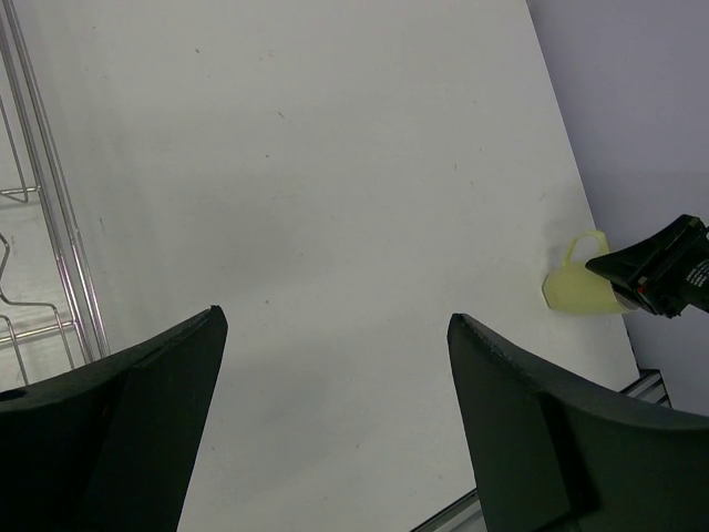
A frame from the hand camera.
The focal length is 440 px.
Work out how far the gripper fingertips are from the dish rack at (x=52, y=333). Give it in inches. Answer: 12.2
